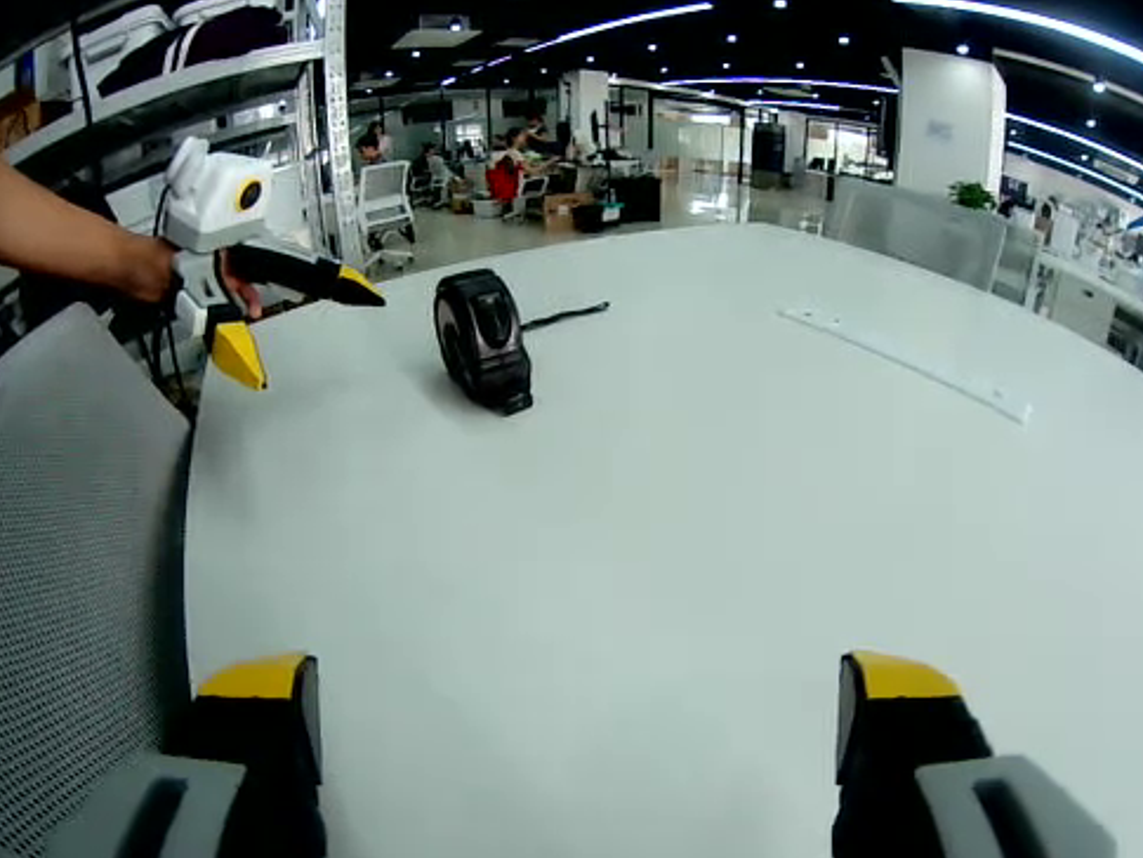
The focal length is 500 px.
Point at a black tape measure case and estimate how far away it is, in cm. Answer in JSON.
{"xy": [477, 326], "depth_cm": 32.5}
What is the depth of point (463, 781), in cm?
13.8
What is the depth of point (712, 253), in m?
0.775
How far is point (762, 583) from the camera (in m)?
0.213
